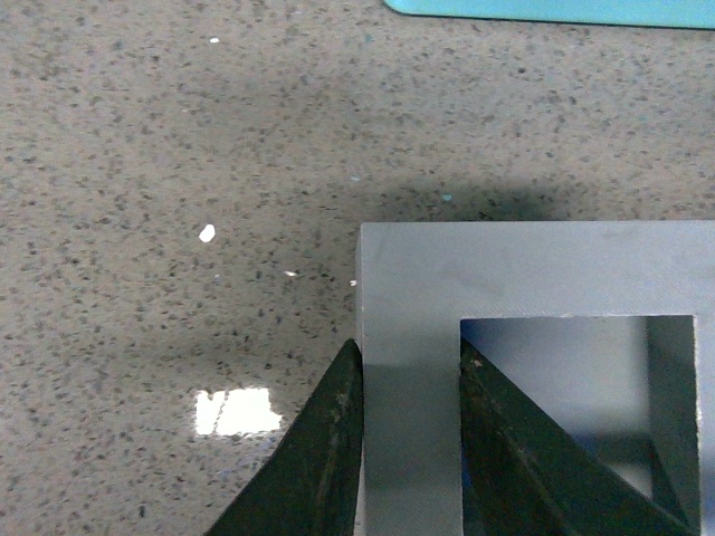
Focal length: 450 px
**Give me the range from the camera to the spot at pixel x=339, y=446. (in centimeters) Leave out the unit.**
6.9

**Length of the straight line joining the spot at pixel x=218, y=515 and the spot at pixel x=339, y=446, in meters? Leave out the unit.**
0.120

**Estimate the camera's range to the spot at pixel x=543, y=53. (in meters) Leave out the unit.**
0.178

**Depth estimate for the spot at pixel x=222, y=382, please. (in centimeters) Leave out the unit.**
16.1

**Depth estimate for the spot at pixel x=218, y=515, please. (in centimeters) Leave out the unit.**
16.1

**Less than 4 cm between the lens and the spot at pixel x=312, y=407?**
nope

